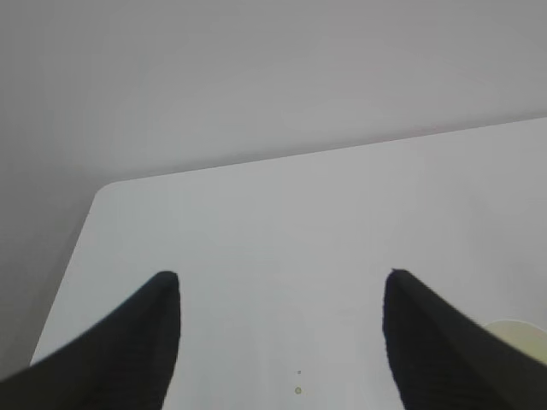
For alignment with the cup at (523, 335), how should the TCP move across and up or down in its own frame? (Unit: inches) Move 7.6in to the right and 6.0in down.
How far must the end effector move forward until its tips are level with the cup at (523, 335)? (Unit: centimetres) Around 17.5cm to go.
